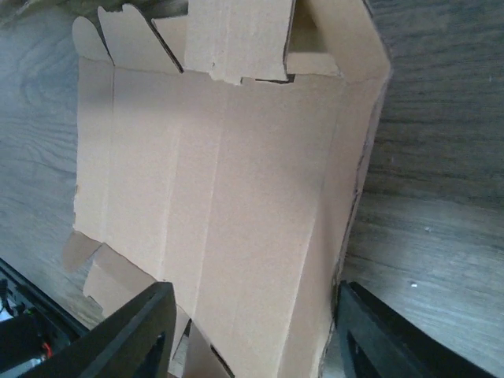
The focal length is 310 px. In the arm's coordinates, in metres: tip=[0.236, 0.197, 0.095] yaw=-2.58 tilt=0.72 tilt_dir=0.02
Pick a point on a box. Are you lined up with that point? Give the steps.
Box: pixel (228, 117)
Going straight down, the gripper lands at: (333, 253)
Error right in the picture ≈ -0.075 m
Error up in the picture ≈ 0.070 m
Picture right, in the arm's axes = (cos(yaw), sin(yaw)) = (cos(-2.58), sin(-2.58)) = (-0.846, -0.533)
Picture up, in the arm's axes = (-sin(yaw), cos(yaw)) = (0.533, -0.846)
Move = error right × picture right + error up × picture up = -0.075 × (-0.846, -0.533) + 0.070 × (0.533, -0.846) = (0.101, -0.019) m
Goal = tip + move = (0.236, 0.197) + (0.101, -0.019) = (0.337, 0.178) m
Length of the move = √(0.101² + (-0.019)²) = 0.103 m
Lined up (within 0.02 m)? 0.103 ≥ 0.02, so no
